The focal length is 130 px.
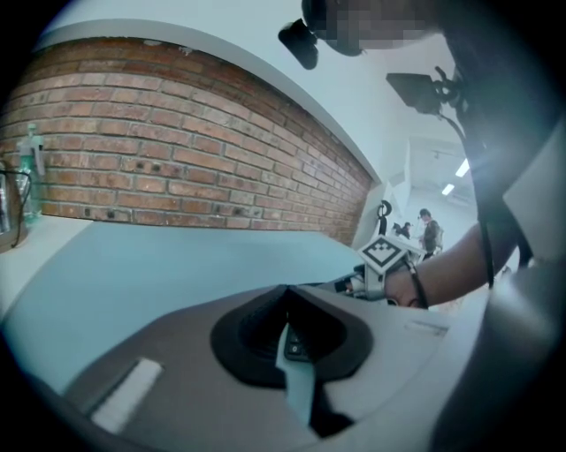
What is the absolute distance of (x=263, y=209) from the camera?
643 millimetres

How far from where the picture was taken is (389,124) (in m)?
1.07

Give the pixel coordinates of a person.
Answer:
(432, 233)

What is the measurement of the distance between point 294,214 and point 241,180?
36.2cm

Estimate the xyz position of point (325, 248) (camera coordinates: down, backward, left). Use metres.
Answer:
(0.140, -0.696, -0.225)

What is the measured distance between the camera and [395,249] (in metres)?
0.18

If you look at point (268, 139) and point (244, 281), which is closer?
point (244, 281)

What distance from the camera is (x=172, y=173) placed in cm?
36.4

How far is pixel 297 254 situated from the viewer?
1.800ft

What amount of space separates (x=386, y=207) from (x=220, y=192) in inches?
57.71

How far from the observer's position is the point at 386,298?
16.1 centimetres

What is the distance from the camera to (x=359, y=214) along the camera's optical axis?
1.45 metres

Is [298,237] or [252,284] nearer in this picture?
[252,284]

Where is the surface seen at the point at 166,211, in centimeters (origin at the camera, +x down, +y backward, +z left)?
(-3.9, -39.0, 41.8)

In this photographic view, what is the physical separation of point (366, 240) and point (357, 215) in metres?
0.33

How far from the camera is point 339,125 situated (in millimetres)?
595

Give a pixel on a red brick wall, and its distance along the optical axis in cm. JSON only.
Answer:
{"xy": [178, 150], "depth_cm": 35.2}

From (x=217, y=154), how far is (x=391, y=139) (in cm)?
185.6

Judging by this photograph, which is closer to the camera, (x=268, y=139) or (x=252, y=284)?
(x=252, y=284)
